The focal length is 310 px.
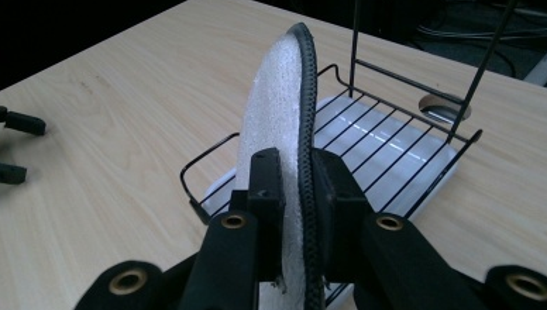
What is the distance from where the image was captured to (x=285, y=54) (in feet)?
0.496

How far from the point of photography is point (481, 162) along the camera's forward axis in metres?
0.278

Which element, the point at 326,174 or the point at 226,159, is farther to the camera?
the point at 226,159

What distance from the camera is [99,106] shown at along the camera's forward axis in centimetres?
41.7

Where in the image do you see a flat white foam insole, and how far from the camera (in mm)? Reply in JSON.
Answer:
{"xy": [279, 116], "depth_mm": 129}

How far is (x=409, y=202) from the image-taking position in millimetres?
248

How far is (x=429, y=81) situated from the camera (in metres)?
0.360

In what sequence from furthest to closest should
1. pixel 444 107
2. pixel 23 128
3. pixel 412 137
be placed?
pixel 23 128, pixel 444 107, pixel 412 137

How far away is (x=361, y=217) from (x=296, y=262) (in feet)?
0.072

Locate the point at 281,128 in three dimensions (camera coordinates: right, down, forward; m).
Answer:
(0.003, -0.010, 0.123)

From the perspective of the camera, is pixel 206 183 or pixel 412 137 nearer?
pixel 412 137

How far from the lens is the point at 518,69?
1352 millimetres

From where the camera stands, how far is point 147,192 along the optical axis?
30.5 cm

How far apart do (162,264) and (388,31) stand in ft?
4.656

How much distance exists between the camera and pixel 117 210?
295 millimetres

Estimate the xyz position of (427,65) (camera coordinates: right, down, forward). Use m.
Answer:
(0.188, -0.110, 0.378)

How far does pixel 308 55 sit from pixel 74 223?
28.6 centimetres

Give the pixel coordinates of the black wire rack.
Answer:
(389,147)

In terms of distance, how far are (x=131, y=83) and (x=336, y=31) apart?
0.314 m
